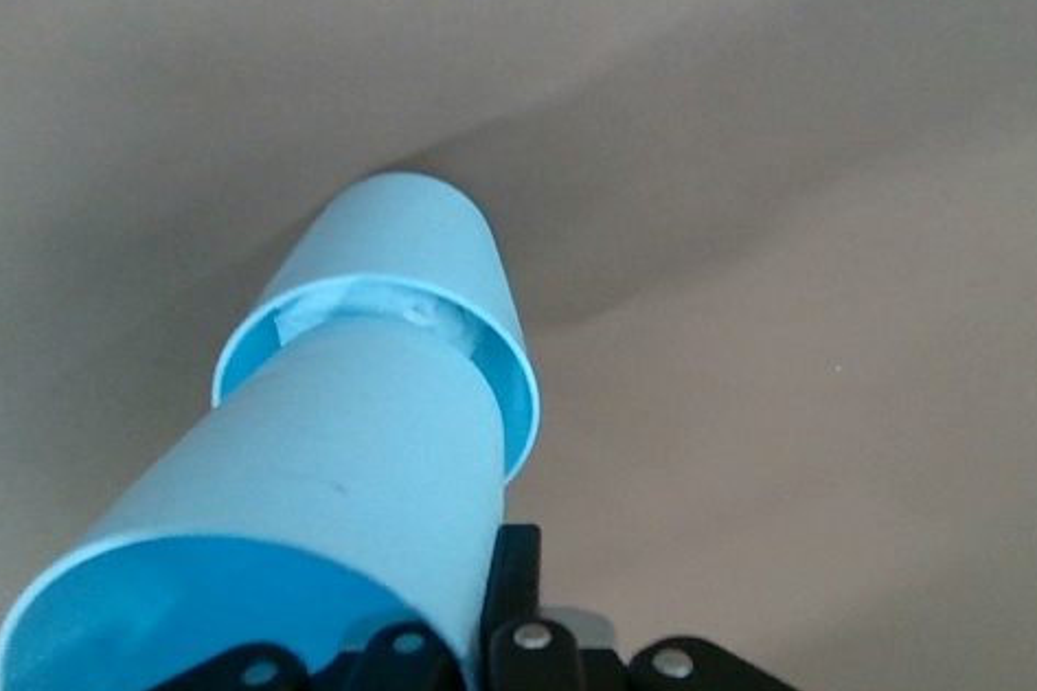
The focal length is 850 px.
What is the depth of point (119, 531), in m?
0.110
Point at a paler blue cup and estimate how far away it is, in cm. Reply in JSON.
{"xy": [332, 505], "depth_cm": 11.5}
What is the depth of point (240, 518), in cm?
10.9
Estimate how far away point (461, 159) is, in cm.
25.3
